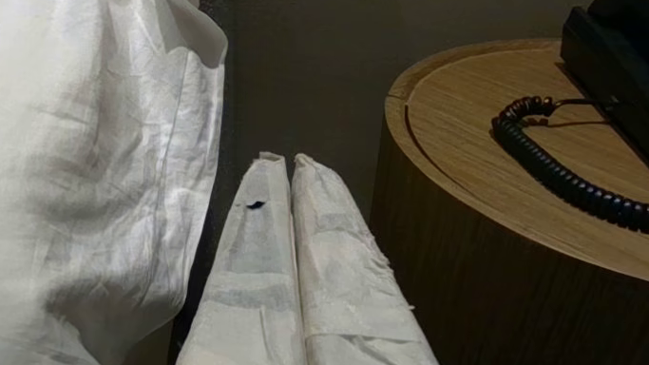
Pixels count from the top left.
Please give distance of pixel 159,40 from pixel 365,136. (Unit: inches) Digits only.
=> 17.3
Estimate the camera's range to pixel 497,0. (Unit: inches) Digits only.
=> 29.9
Let me know the depth of pixel 498,192. (Unit: inches) Digits only.
=> 17.1
Is the gap between the camera and pixel 189,86 smaller than 30 in? Write 1 for yes and 0 for no.
=> 1
